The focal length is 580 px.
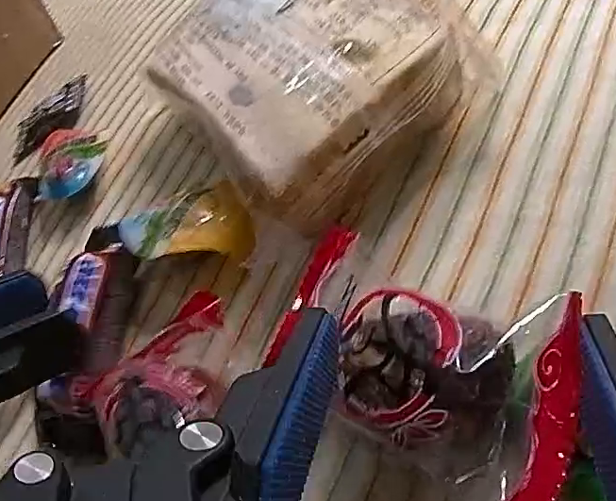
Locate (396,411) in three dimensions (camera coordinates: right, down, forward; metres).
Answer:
(0.016, 0.031, 0.109)

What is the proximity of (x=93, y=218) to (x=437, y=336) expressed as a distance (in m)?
0.168

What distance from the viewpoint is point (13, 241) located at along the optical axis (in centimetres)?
22.4

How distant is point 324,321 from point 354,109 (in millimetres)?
70

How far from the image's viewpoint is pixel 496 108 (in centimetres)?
17.8

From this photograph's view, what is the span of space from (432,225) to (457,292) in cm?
2.3

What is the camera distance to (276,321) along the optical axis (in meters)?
0.171

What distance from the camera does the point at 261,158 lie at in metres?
0.164

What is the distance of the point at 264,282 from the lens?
0.591 ft

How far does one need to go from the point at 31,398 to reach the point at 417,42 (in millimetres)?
181

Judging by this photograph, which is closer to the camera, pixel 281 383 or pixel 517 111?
pixel 281 383

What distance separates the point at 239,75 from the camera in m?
0.183

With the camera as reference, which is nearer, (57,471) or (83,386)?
(57,471)

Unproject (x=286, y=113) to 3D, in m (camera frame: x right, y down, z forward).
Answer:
(-0.007, -0.039, 0.166)

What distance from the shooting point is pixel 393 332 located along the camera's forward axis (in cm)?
11.3

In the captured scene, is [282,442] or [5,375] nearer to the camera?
[282,442]

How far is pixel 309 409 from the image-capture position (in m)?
0.099
